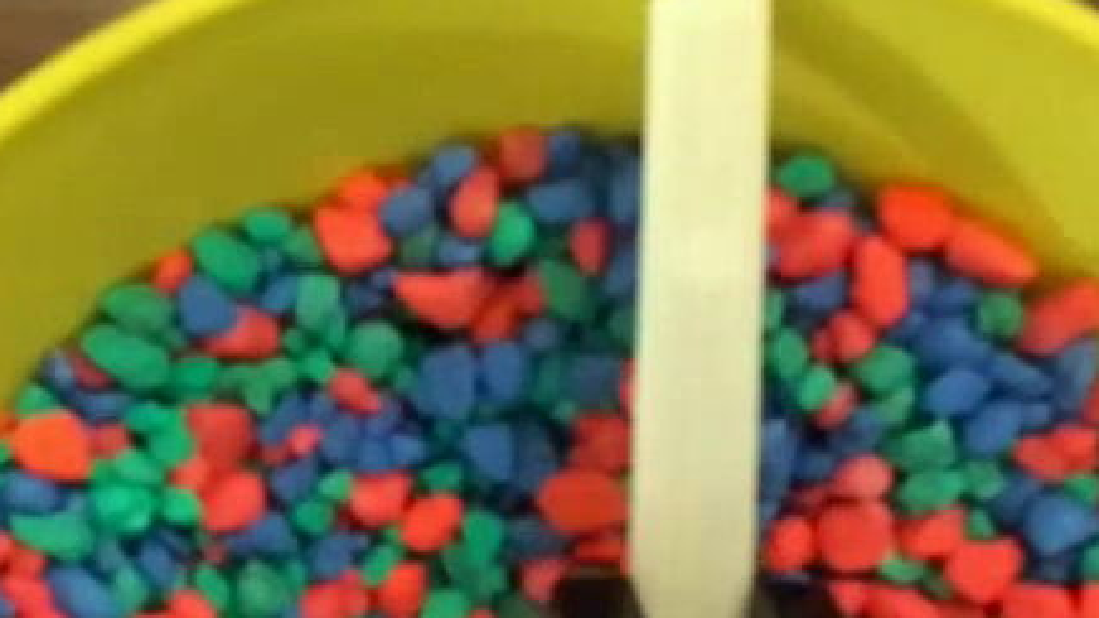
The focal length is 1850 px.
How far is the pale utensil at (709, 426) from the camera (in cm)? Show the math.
Actual size ~ 1.1 cm
Endpoints: (632, 424), (758, 428)
Size in the image = sqrt((758 - 632)**2 + (428 - 424)**2) = 126 px
Distance = focal length * actual size / size in the image = 1850 * 1.1 / 126 = 16.2 cm
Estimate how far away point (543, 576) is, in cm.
18.4
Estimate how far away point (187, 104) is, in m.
0.16
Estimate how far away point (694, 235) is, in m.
0.16
